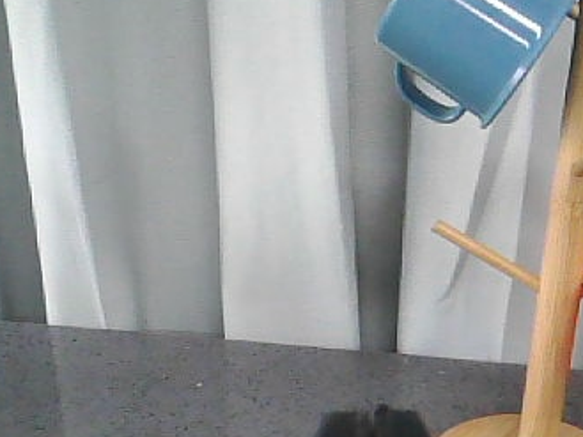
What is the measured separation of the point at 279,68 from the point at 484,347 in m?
0.245

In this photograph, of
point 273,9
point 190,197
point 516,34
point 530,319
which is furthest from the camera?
point 190,197

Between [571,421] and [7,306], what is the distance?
0.447 metres

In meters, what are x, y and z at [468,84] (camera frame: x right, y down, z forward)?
(0.078, -0.059, 0.382)

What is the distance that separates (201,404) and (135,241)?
149 mm

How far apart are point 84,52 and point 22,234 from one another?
16.6cm

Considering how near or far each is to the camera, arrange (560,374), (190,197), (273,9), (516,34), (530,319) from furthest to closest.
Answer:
(190,197) → (530,319) → (273,9) → (560,374) → (516,34)

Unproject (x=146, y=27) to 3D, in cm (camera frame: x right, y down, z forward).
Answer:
(-9.6, -12.8, 60.6)

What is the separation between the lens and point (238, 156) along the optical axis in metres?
0.606

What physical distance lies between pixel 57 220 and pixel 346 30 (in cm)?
24.9

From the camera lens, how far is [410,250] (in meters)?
0.607

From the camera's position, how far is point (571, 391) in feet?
1.913

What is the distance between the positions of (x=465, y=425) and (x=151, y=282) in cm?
27.4

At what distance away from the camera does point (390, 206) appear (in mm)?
621

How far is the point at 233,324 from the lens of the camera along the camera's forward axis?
2.185ft

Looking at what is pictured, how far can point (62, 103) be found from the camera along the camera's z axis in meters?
0.603

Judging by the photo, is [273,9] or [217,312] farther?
[217,312]

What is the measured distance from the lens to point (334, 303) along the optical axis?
629 millimetres

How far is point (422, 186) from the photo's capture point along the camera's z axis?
57.8 centimetres

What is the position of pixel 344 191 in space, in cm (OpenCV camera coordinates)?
(3.6, -1.8, 59.5)

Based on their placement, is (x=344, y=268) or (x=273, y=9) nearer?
(x=273, y=9)

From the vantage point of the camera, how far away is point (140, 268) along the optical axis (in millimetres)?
678

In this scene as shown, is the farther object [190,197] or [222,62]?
[190,197]
